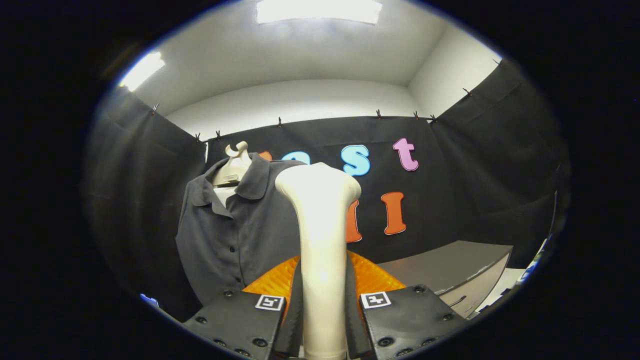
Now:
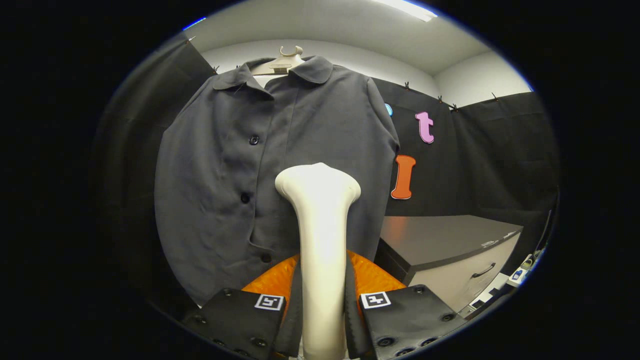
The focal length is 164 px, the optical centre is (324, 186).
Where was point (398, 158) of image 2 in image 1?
[383, 197]
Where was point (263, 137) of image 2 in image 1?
[236, 247]
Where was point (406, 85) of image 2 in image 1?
[377, 113]
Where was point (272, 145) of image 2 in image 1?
[242, 252]
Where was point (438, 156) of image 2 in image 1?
[426, 180]
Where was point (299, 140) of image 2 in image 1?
[257, 247]
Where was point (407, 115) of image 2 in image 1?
[384, 149]
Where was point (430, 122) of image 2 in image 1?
[410, 147]
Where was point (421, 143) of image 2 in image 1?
[406, 174]
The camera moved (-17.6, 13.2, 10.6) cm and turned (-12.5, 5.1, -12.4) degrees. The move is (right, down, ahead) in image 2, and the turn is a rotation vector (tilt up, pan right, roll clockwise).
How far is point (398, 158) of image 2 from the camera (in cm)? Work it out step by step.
Same point in image 1: (383, 197)
Lens distortion: too large to triangulate
Depth ≈ 99.1 cm
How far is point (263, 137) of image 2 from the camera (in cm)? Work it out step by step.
Same point in image 1: (236, 247)
Lens distortion: too large to triangulate
Depth ≈ 23.5 cm
